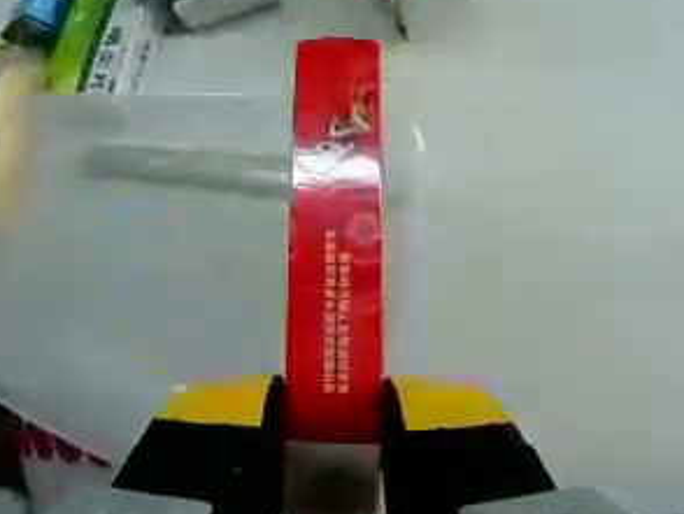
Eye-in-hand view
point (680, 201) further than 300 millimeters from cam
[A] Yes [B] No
B
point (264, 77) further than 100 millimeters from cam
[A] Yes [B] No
A
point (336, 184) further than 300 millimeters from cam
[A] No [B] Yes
A
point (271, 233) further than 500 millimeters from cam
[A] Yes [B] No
B
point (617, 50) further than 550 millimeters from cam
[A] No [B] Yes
A
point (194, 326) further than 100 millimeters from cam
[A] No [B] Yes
B
